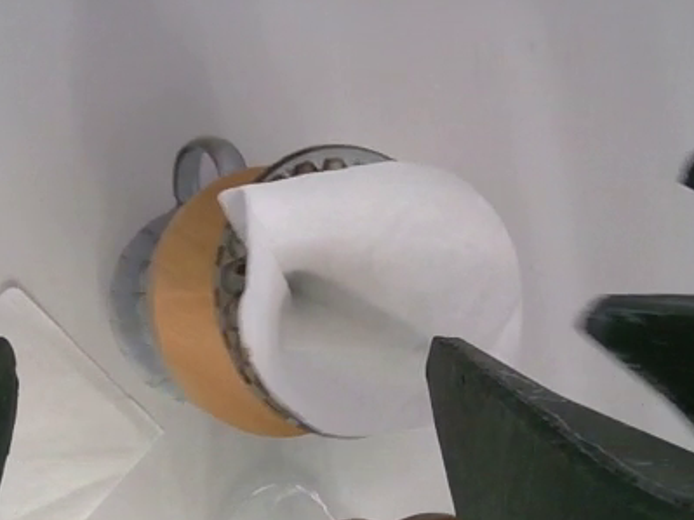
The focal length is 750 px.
### Which one is closer up, point [216, 360] or point [73, 477]?
A. point [216, 360]
B. point [73, 477]
A.

### If I'm looking through this camera, how far away is point [381, 199]?
A. 0.476 metres
B. 0.255 metres
C. 0.890 metres
D. 1.664 metres
B.

### What's the z-distance of point [233, 503] from the camera?
A. 0.418 metres
B. 0.844 metres
C. 1.707 metres
A.

### Point [649, 479] — depth?
A. 0.084 metres
B. 0.123 metres
A.

